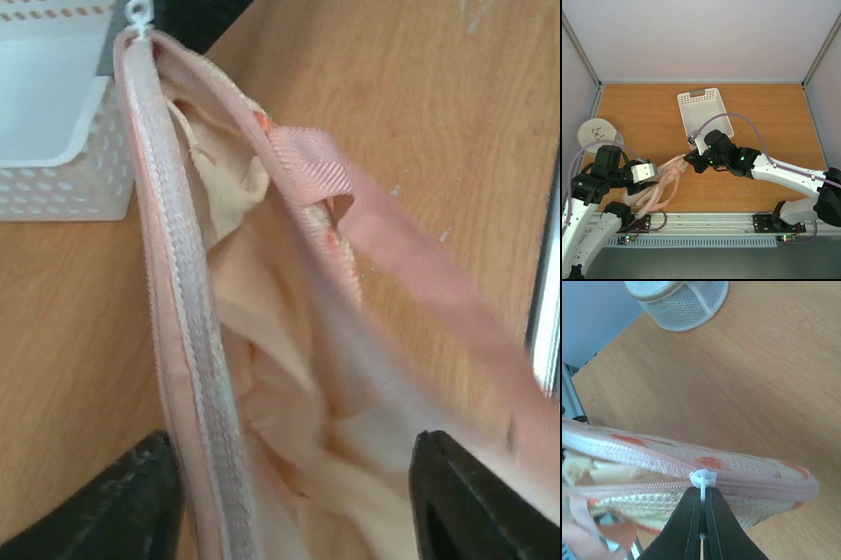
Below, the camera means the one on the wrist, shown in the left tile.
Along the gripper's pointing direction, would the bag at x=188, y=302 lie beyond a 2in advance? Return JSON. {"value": false}
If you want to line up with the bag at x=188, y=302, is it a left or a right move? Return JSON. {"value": "left"}
